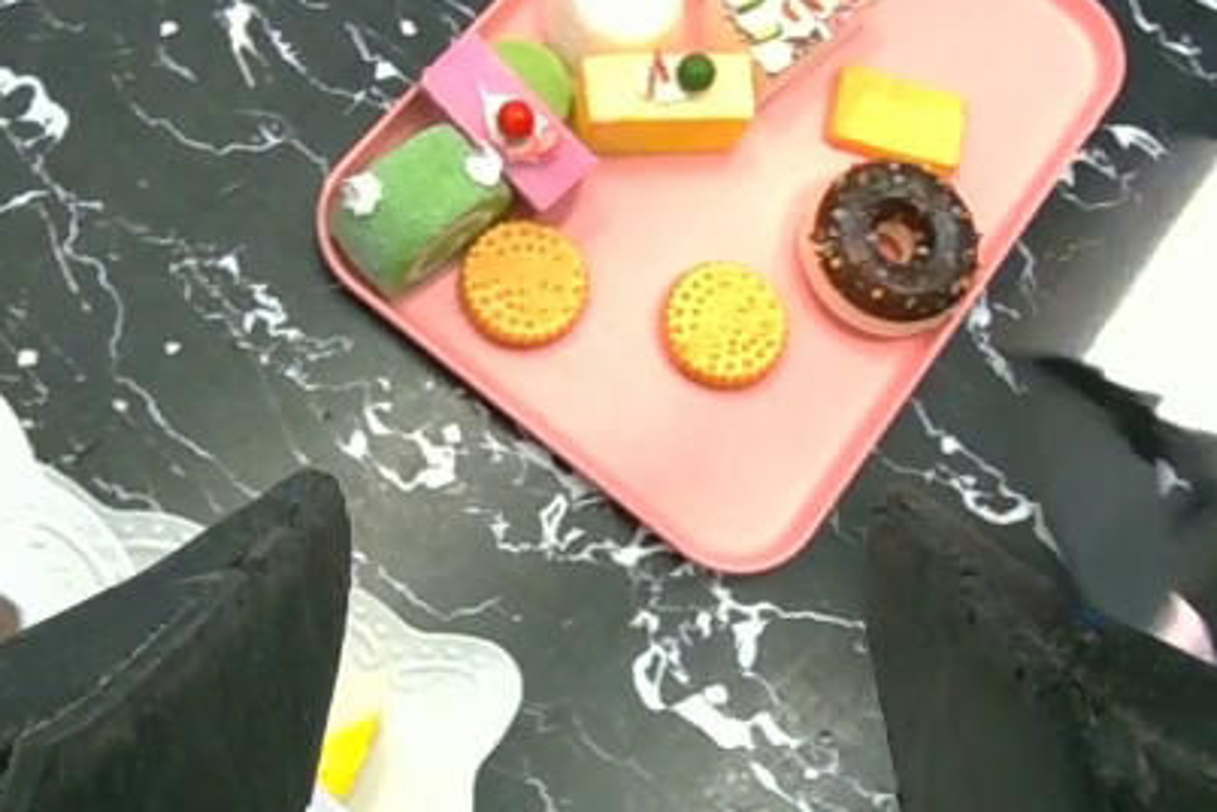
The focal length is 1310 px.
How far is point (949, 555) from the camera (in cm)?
11.5
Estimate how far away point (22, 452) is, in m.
0.310
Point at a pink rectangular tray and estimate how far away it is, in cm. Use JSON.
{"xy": [728, 468], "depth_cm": 49.0}
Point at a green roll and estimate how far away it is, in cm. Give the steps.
Location: (425, 198)
Edges: (346, 256), (491, 151)
Span in pixels = √((491 − 346)² + (256 − 151)²) = 179 px
Physical span ≈ 6.2 cm
Depth = focal length × physical span ÷ span in pixels = 1310 × 6.2 ÷ 179 = 45.4 cm
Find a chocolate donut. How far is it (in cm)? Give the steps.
Location: (888, 240)
Edges: (818, 211), (970, 287)
Span in pixels = √((970 − 818)² + (287 − 211)²) = 170 px
Physical span ≈ 6.5 cm
Depth = focal length × physical span ÷ span in pixels = 1310 × 6.5 ÷ 170 = 50.1 cm
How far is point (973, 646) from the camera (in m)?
0.104
